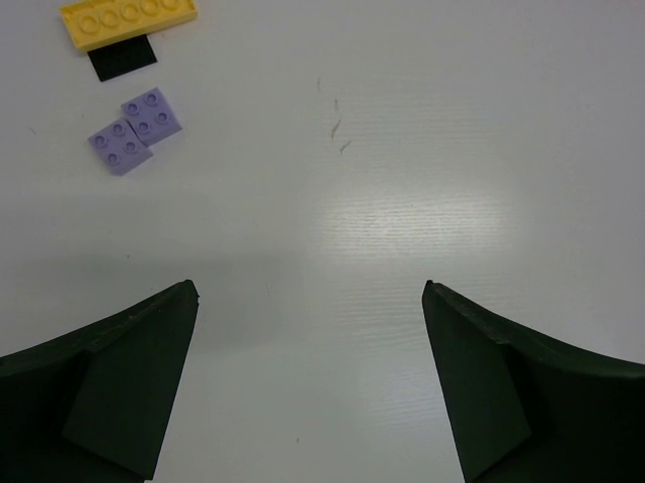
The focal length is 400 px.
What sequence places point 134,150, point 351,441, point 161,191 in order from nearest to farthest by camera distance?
point 134,150 → point 161,191 → point 351,441

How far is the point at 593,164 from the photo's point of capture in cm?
37.3

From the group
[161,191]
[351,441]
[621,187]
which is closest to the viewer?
[161,191]

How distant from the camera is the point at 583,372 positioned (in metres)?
0.061

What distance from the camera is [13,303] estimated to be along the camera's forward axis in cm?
31.0

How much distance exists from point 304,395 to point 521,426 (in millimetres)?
290

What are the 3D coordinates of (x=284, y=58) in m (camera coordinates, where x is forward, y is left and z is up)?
(0.332, 0.035, 0.155)

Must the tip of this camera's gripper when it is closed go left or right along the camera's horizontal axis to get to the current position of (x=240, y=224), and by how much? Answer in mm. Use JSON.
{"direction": "left", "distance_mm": 65}

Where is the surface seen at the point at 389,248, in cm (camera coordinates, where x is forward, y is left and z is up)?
(34.9, -5.6, -0.5)

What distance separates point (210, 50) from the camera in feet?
1.064

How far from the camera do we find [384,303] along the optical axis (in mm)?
350

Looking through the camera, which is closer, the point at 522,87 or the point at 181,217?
the point at 181,217

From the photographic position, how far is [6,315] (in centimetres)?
30.9

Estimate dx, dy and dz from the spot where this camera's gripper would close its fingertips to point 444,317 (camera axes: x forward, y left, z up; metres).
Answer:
(-0.025, -0.044, -0.005)

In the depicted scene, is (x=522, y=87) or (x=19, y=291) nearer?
(x=19, y=291)

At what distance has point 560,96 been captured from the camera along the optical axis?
1.202 ft

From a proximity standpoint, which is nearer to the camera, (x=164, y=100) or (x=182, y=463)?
(x=164, y=100)

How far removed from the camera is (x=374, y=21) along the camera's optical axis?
0.341m

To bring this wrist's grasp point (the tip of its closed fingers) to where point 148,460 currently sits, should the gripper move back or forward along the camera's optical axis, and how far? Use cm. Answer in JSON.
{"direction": "back", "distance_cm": 4.0}

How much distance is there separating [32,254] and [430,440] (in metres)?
0.375

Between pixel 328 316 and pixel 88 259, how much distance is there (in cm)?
20.2

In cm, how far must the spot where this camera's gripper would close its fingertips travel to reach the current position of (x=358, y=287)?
20.2

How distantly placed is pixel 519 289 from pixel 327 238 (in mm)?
188

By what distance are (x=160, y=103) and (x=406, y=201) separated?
0.710 feet

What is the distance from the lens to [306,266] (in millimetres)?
340

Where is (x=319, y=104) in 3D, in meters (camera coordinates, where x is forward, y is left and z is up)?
(0.337, 0.005, 0.118)

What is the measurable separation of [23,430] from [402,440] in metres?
0.349
